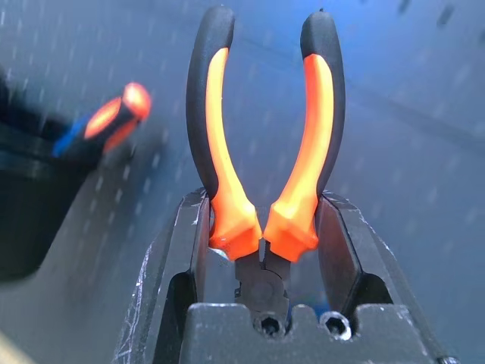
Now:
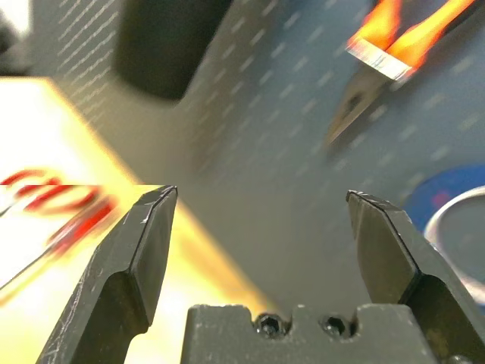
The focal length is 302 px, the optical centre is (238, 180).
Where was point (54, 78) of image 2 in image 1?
out of view
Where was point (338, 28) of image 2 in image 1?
hidden
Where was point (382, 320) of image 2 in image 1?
on the gripper
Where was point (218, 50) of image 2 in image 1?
[86, 209]
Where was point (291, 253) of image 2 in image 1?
out of view
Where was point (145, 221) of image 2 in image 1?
on the gripper
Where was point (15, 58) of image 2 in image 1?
out of view
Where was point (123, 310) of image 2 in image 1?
on the gripper
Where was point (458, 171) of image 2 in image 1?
hidden
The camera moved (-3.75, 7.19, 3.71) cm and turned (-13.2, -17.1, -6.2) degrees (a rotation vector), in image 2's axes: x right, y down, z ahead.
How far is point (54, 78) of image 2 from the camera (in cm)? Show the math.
In image 1: out of view, so can't triangulate
Estimated depth ≈ 54.2 cm
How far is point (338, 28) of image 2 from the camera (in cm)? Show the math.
In image 1: hidden, so can't triangulate
Estimated depth ≈ 22.3 cm
